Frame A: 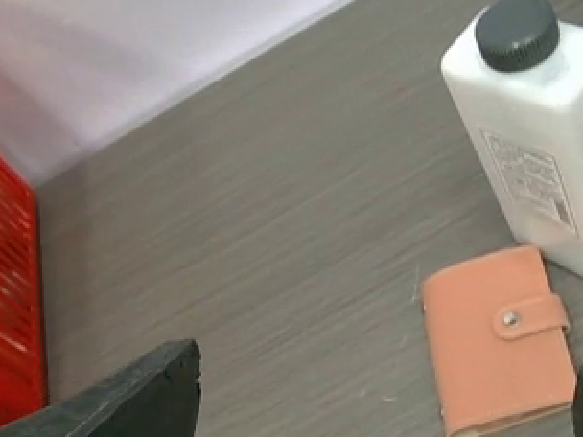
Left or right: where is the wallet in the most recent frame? right
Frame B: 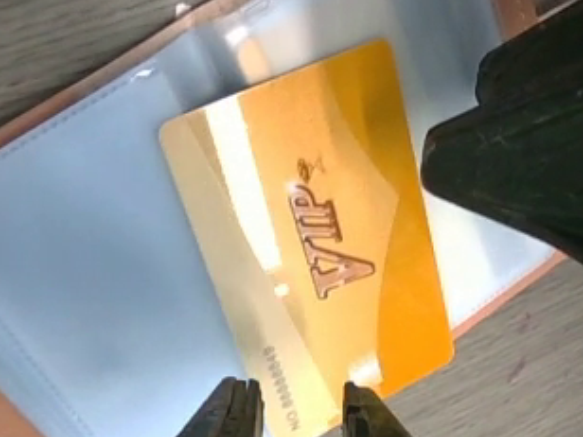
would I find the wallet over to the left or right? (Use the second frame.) left
